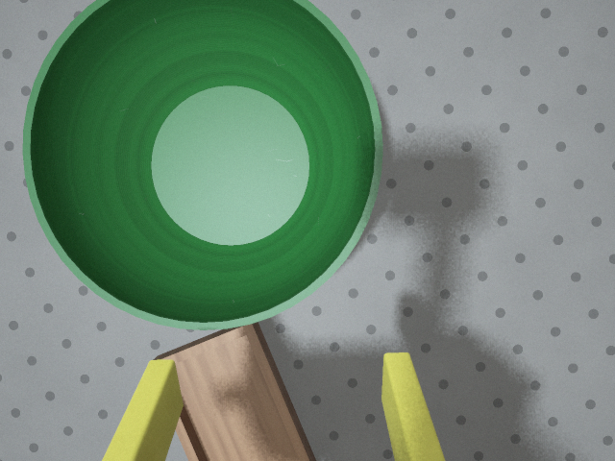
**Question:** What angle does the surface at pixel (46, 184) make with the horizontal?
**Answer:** about 83°

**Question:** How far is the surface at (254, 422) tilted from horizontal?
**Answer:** about 0°

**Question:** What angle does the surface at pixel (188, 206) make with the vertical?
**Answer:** about 90°

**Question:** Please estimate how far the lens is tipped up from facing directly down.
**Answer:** about 3°

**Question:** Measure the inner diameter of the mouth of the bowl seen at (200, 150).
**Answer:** about 113 millimeters

